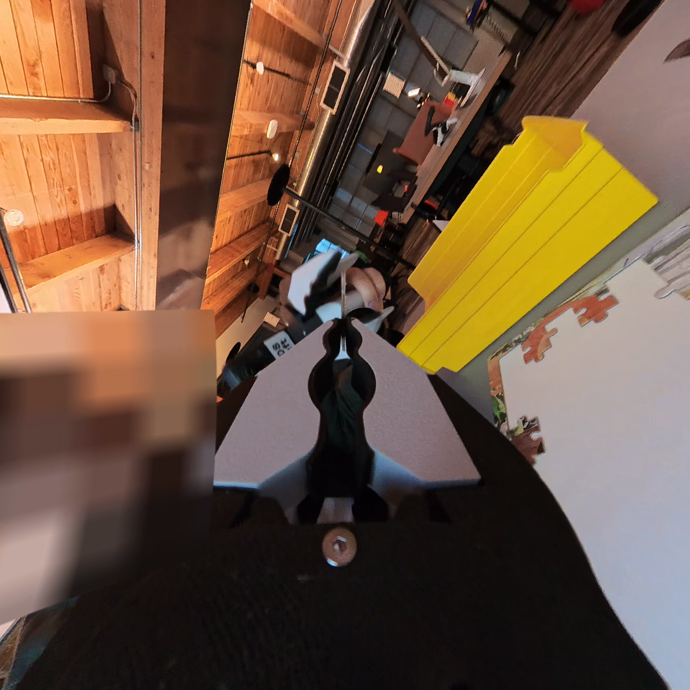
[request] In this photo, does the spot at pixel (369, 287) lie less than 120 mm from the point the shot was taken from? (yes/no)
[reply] no
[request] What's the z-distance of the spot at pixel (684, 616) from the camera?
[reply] It's about 132 mm away.
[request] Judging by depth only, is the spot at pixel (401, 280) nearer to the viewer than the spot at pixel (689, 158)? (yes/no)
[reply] no
